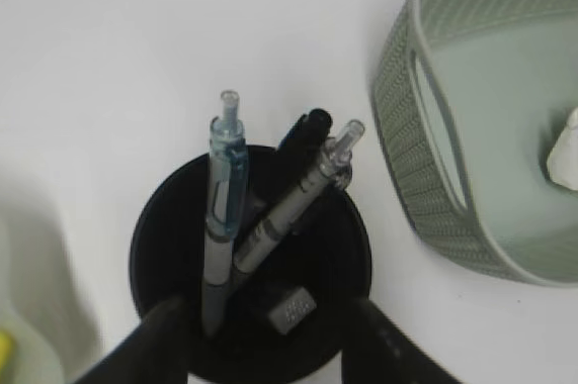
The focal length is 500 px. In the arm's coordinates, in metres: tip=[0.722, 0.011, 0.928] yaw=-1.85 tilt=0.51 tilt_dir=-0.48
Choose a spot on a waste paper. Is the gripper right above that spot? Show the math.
Waste paper: at (566, 151)
Going straight down, the gripper lands at: (239, 314)
Gap right in the image ≈ 0.185 m
Gap up in the image ≈ 0.085 m
Image right, in the arm's axes = (cos(yaw), sin(yaw)) = (cos(-1.85), sin(-1.85)) = (-0.276, -0.961)
Image up, in the arm's axes = (-sin(yaw), cos(yaw)) = (0.961, -0.276)
Move = gap right · image right + gap up · image up = 0.185 · (-0.276, -0.961) + 0.085 · (0.961, -0.276) = (0.031, -0.201) m
Goal = tip + move = (0.722, 0.011) + (0.031, -0.201) = (0.753, -0.190) m
Distance to move = √(0.031² + (-0.201)²) = 0.203 m
Lined up (within 0.02 m)? 0.203 ≥ 0.02, so no
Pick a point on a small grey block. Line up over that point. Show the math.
Small grey block: at (291, 309)
Going straight down, the gripper lands at: (239, 314)
Gap right in the image ≈ 0.018 m
Gap up in the image ≈ 0.003 m
Image right, in the arm's axes = (cos(yaw), sin(yaw)) = (cos(-1.85), sin(-1.85)) = (-0.276, -0.961)
Image up, in the arm's axes = (-sin(yaw), cos(yaw)) = (0.961, -0.276)
Move = gap right · image right + gap up · image up = 0.018 · (-0.276, -0.961) + 0.003 · (0.961, -0.276) = (-0.002, -0.018) m
Goal = tip + move = (0.722, 0.011) + (-0.002, -0.018) = (0.720, -0.007) m
Distance to move = √((-0.002)² + (-0.018)²) = 0.018 m
Lined up to begin with (within 0.02 m)? 0.018 < 0.02, so yes
